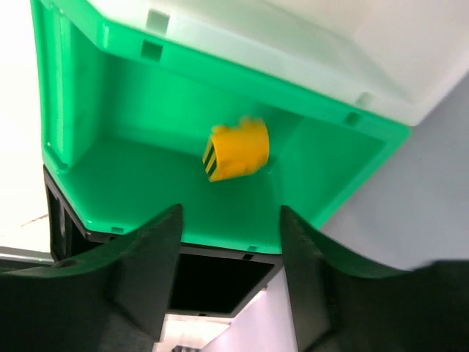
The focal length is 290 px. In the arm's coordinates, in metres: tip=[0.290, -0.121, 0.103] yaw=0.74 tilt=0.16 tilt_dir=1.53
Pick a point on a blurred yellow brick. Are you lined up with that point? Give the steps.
Blurred yellow brick: pixel (236, 150)
Going straight down, the gripper lands at: (222, 134)
Offset right in the picture ≈ 0.009 m
Offset up in the picture ≈ -0.010 m
Picture right, in the arm's axes = (cos(yaw), sin(yaw)) = (cos(0.74), sin(0.74)) = (0.738, 0.674)
Picture up, in the arm's axes = (-sin(yaw), cos(yaw)) = (-0.674, 0.738)
Move = offset right × picture right + offset up × picture up = 0.009 × (0.738, 0.674) + (-0.010) × (-0.674, 0.738) = (0.013, -0.001) m
New position = tip + move = (0.290, -0.121) + (0.013, -0.001) = (0.303, -0.122) m
Distance to move = √(0.013² + (-0.001)²) = 0.013 m
Lined up (within 0.02 m)? 0.013 < 0.02, so yes
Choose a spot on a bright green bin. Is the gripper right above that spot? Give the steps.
Bright green bin: pixel (147, 193)
Going straight down, the gripper lands at: (222, 134)
Offset right in the picture ≈ -0.052 m
Offset up in the picture ≈ -0.024 m
Picture right, in the arm's axes = (cos(yaw), sin(yaw)) = (cos(0.74), sin(0.74)) = (0.738, 0.674)
Picture up, in the arm's axes = (-sin(yaw), cos(yaw)) = (-0.674, 0.738)
Move = offset right × picture right + offset up × picture up = -0.052 × (0.738, 0.674) + (-0.024) × (-0.674, 0.738) = (-0.022, -0.053) m
New position = tip + move = (0.290, -0.121) + (-0.022, -0.053) = (0.268, -0.174) m
Distance to move = √((-0.022)² + (-0.053)²) = 0.057 m
Lined up (within 0.02 m)? 0.057 ≥ 0.02, so no
